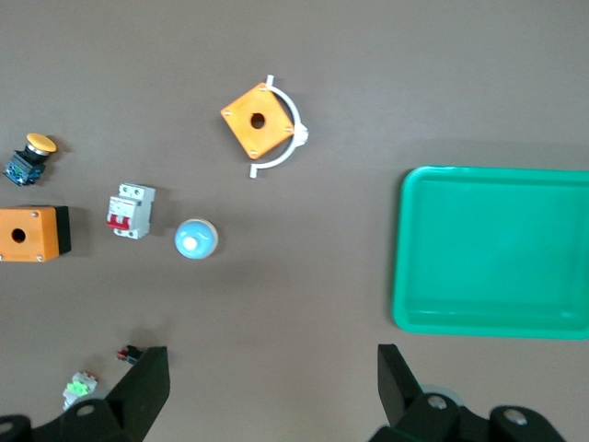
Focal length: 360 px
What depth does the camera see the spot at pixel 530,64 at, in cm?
52.2 cm
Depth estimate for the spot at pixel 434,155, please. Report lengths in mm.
546 mm
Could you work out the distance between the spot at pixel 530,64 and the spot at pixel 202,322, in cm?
65.0 cm
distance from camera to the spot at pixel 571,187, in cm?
54.8 cm
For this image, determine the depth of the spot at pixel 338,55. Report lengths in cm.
52.6 cm
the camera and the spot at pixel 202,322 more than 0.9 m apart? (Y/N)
N
